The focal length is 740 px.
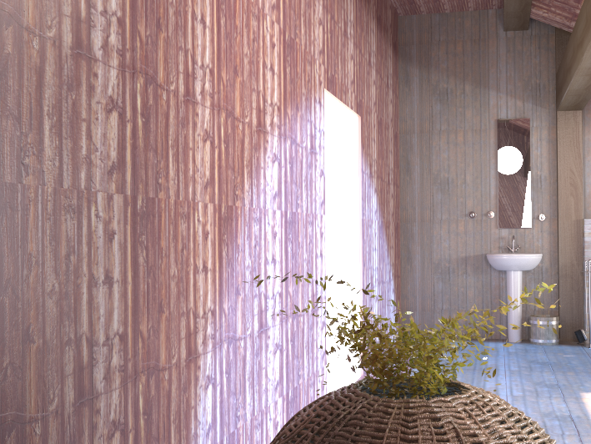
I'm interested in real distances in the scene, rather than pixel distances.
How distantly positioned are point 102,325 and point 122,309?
0.13 m

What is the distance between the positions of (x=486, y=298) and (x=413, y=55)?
2.84 meters

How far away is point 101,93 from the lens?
7.47 feet

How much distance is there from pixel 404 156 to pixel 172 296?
233 inches

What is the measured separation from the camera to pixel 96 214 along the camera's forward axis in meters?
2.24

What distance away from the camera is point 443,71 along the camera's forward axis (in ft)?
26.9

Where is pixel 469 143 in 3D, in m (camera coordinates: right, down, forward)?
(1.93, -0.86, 8.10)

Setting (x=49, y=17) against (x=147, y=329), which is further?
(x=147, y=329)

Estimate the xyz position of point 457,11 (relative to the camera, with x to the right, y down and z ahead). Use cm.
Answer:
(180, -234, 815)

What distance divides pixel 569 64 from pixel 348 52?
6.82ft

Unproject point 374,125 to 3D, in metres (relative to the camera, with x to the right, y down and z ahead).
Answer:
(0.73, -0.89, 6.81)

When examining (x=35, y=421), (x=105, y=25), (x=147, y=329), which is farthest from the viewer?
(x=147, y=329)

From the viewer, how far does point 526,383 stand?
5.58 m

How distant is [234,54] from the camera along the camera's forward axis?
3375mm

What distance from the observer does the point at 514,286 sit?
7699 mm

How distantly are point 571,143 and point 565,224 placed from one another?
2.87ft

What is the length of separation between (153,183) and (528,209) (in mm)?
6096

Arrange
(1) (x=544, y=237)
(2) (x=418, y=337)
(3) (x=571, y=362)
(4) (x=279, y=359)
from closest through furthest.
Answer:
(2) (x=418, y=337)
(4) (x=279, y=359)
(3) (x=571, y=362)
(1) (x=544, y=237)

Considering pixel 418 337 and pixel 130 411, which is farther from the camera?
pixel 130 411

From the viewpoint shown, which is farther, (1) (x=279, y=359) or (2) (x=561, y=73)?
(2) (x=561, y=73)

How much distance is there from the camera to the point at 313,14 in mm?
4735

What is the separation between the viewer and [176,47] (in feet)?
9.14

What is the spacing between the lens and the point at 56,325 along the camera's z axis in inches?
80.2
